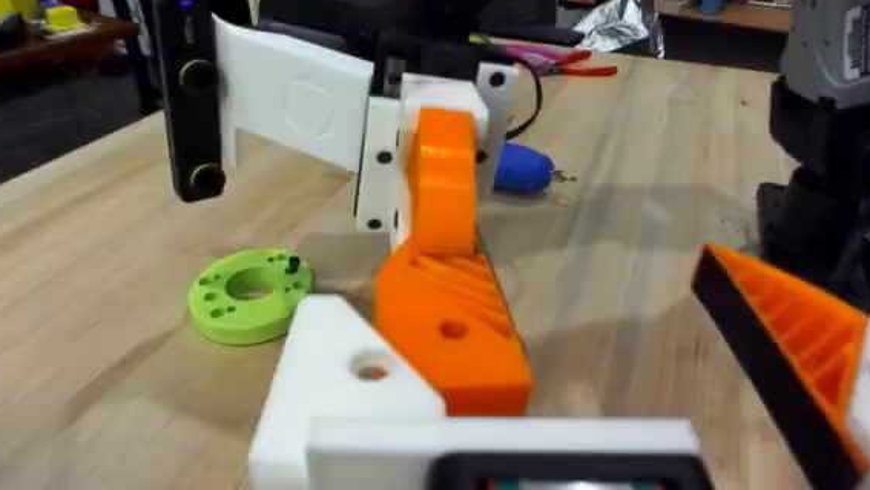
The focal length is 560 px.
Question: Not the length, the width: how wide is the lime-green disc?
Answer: 0.082 meters

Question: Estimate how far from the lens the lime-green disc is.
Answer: 0.422 meters

